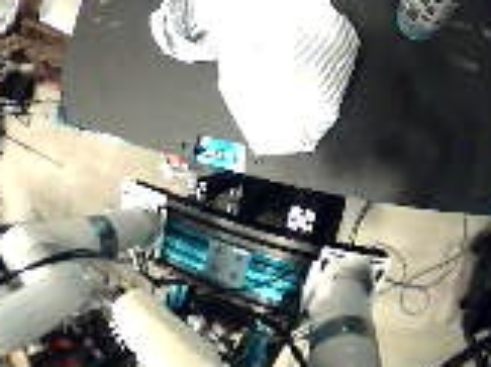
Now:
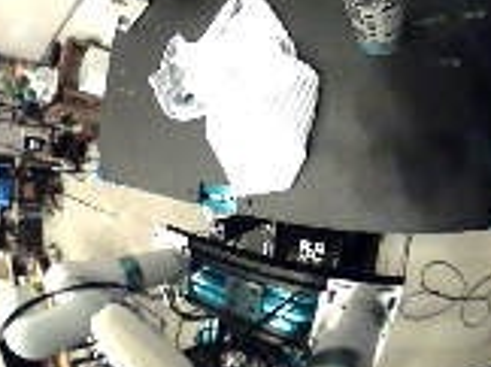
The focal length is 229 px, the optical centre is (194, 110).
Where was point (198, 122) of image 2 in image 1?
[207, 66]
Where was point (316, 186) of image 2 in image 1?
[340, 153]
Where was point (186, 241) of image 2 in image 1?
[164, 200]
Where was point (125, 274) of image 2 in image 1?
[98, 238]
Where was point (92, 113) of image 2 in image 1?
[50, 49]
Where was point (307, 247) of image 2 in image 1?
[298, 214]
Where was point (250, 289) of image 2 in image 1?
[233, 255]
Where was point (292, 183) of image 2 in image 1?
[316, 146]
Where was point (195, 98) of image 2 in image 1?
[207, 38]
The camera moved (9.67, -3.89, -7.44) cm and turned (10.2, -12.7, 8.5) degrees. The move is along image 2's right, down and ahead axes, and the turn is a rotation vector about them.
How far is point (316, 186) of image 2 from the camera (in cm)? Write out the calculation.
Match in image 1: (340, 153)
Lens distortion: too large to triangulate
Depth by eye ≈ 29.7 cm
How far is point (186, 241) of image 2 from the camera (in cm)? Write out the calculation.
Match in image 1: (164, 200)
Lens distortion: too large to triangulate
Depth by eye ≈ 52.9 cm
